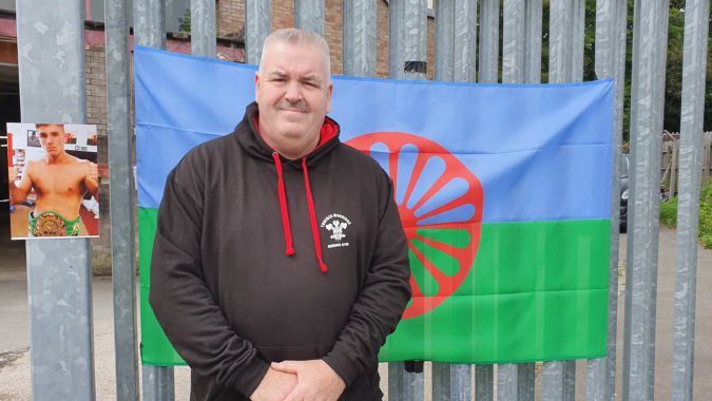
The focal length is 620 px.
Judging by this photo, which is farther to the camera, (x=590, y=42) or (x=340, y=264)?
(x=590, y=42)

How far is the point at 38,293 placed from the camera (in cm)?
230

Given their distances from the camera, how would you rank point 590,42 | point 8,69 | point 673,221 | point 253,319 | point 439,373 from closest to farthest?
point 253,319 < point 439,373 < point 8,69 < point 673,221 < point 590,42

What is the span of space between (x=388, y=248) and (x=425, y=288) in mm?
687

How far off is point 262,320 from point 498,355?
4.19 feet

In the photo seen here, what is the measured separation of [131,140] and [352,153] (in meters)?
1.00

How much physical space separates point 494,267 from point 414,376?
1.91ft

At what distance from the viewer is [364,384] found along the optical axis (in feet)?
6.67

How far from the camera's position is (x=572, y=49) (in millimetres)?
2835

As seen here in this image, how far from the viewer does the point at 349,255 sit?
1921mm

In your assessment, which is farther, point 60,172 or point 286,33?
point 60,172

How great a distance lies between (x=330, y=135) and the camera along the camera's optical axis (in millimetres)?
2007

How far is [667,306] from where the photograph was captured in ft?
23.6

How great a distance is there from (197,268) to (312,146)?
0.52m

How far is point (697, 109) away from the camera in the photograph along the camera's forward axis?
2817mm

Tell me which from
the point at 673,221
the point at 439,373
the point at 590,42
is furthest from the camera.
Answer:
the point at 590,42

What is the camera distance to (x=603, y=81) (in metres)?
2.68

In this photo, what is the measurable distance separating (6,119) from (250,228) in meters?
18.2

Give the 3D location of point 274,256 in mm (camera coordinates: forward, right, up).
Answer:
(1858, -243, -169)

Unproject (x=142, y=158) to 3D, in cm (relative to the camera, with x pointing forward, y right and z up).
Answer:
(237, -81, 16)

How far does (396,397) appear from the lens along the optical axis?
8.88 feet

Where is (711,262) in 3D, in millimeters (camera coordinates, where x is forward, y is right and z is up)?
(10084, 5849, -1016)
